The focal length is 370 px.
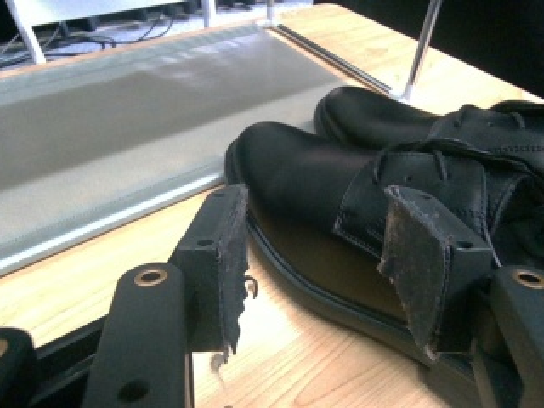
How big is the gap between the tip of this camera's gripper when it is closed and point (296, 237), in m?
0.107

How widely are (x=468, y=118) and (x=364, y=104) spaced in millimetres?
104

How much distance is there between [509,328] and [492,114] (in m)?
0.196

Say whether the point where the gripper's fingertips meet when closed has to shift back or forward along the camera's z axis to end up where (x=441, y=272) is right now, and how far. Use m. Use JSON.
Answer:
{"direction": "back", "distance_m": 0.037}

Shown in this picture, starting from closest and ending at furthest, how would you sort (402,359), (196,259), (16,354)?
1. (16,354)
2. (196,259)
3. (402,359)

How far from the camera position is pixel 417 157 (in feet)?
0.622

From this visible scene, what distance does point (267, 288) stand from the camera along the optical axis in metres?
0.238

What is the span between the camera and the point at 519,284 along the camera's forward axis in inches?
2.60

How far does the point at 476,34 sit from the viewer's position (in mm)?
1204

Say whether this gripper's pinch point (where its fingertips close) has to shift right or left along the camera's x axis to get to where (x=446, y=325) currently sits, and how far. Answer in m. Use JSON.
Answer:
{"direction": "right", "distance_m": 0.025}

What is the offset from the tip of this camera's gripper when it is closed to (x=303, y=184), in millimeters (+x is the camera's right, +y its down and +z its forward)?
(6, -19, 111)

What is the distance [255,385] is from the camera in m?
0.196

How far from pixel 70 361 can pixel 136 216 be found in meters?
0.220

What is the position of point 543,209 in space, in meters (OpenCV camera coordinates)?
(0.131, 0.003, 0.172)

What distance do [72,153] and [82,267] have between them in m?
0.127

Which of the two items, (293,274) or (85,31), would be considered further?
(85,31)

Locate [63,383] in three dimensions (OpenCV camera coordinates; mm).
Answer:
(-35, 30, 62)

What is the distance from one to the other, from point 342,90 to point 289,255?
0.178m

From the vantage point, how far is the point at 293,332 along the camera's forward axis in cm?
21.7

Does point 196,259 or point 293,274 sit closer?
point 196,259

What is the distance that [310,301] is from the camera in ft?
0.719

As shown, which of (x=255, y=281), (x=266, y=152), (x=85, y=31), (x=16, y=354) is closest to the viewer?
(x=16, y=354)

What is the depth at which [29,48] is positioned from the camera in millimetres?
1458

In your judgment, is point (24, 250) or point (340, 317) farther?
point (24, 250)

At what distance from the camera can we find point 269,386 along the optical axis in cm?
19.6

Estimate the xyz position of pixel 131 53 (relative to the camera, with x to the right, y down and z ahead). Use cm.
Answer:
(-17.3, -18.6, 46.0)

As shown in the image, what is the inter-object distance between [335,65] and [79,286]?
37.1 centimetres
